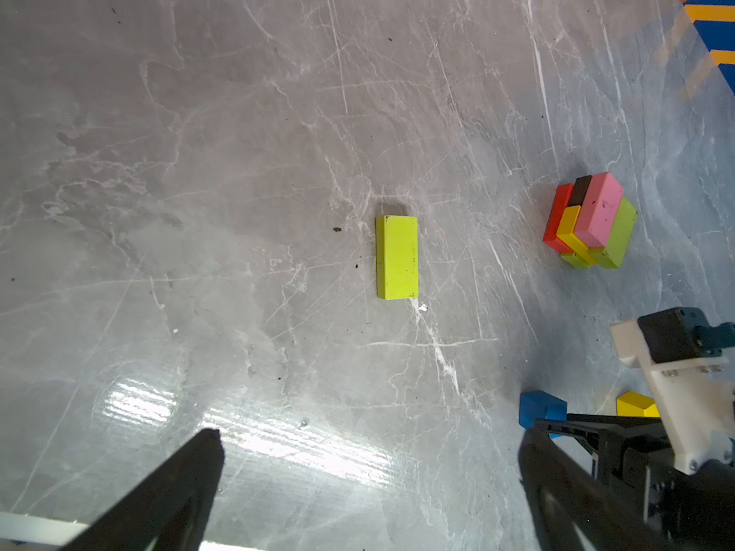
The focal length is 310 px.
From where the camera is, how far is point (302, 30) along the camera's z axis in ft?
0.715

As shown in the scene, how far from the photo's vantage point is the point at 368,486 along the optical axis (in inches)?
9.94

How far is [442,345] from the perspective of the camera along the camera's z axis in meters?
0.275

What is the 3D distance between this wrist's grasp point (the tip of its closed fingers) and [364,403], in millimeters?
160

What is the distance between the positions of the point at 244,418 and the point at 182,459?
0.147 m

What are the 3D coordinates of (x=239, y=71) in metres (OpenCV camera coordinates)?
(-0.085, -0.126, 0.204)

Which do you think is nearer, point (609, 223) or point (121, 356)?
point (121, 356)

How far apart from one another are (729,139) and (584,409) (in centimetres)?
47.2

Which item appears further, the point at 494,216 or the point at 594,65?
the point at 594,65

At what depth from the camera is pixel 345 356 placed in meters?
0.240

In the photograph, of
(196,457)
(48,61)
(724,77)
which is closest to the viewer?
(196,457)

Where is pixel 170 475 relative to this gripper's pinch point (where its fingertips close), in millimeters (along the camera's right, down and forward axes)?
(-47, -5, -20)

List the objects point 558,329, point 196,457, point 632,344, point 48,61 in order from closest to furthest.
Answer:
point 196,457 → point 48,61 → point 632,344 → point 558,329

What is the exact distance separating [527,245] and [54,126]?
36.5cm

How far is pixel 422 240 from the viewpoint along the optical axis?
0.263 meters

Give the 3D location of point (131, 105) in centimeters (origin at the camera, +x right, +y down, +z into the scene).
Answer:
(-14.0, -9.4, 18.3)

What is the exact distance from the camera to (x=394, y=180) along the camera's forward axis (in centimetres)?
25.1

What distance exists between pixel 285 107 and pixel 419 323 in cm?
18.6

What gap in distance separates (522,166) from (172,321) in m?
0.323

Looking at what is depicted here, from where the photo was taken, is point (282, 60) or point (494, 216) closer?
point (282, 60)

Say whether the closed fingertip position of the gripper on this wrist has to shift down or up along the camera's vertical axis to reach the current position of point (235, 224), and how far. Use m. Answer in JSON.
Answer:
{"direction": "up", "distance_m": 0.081}

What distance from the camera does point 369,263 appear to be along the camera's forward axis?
24.5 centimetres

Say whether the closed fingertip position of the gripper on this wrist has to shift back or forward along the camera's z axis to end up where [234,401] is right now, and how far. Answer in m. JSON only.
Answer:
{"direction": "forward", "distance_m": 0.116}

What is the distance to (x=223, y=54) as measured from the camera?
0.200 metres

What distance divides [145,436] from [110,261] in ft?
0.335

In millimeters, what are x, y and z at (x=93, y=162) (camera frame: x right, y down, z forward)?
(-157, -61, 177)

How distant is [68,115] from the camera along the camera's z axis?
17.2cm
